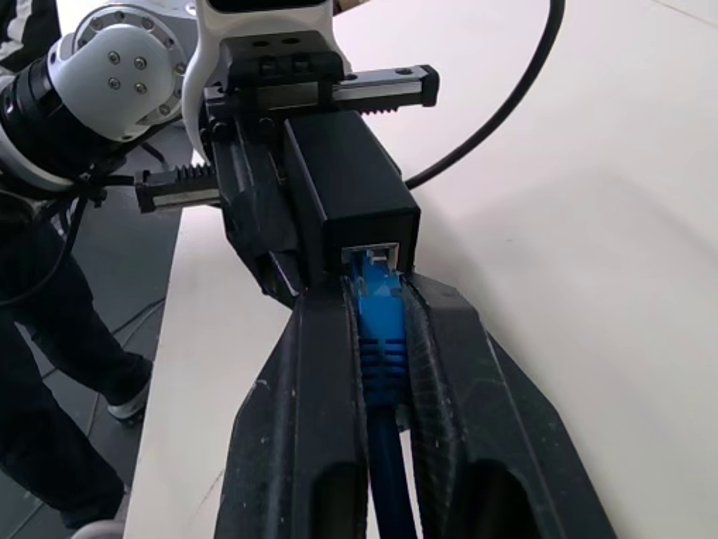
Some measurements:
The spot at 653,349 lies at roughly 21.8 cm from the camera.
A string stretched from the spot at 653,349 to the spot at 397,450 would measure 17.6 cm.
From the lens, the spot at 267,177 is about 13.2 cm away.
As far as I can tell, the spot at 37,138 is 25.3 cm from the camera.
